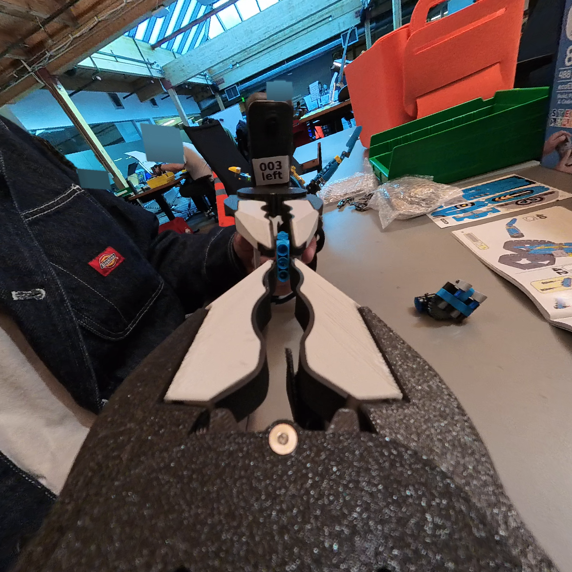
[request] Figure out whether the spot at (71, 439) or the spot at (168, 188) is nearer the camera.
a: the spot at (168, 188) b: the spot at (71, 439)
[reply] b: the spot at (71, 439)
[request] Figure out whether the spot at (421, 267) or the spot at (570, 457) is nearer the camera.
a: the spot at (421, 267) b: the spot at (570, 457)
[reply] b: the spot at (570, 457)
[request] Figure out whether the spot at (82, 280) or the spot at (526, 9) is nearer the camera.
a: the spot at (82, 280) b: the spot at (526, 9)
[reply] a: the spot at (82, 280)
